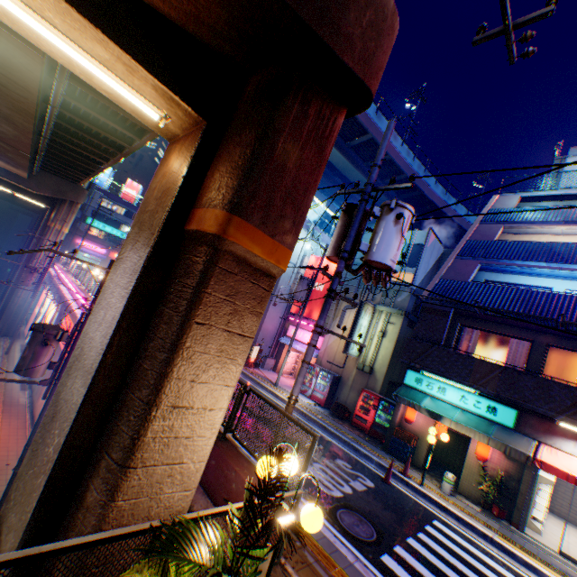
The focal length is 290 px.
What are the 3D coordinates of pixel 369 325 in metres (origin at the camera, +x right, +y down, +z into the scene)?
(5.16, 2.39, 18.44)

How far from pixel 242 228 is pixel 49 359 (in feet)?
31.8

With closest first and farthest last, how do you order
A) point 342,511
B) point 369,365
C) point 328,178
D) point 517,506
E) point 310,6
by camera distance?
point 310,6 < point 342,511 < point 517,506 < point 369,365 < point 328,178

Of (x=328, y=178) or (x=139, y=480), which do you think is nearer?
(x=139, y=480)

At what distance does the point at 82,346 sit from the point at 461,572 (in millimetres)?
10019

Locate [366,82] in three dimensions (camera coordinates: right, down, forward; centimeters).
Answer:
(119, -314, 440)

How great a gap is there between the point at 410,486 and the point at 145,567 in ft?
36.4

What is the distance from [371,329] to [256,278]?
15.3m

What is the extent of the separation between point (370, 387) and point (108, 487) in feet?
51.4

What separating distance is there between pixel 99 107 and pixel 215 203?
11.8 meters

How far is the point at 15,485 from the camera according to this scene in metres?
4.57

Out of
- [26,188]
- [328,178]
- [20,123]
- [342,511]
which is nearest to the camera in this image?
[342,511]

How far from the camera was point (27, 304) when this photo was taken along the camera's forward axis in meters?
26.7

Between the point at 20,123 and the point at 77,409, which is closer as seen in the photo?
the point at 77,409

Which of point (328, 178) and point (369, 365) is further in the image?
point (328, 178)

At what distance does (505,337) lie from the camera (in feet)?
41.7

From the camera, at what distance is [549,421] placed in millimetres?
10461

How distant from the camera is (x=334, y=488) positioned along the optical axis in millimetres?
8898

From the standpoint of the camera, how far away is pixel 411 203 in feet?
125

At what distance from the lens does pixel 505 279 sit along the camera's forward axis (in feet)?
47.9

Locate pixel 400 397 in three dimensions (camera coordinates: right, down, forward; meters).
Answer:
(5.19, 5.03, 13.35)

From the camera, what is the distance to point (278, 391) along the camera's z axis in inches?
683

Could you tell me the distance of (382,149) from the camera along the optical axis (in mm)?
7531
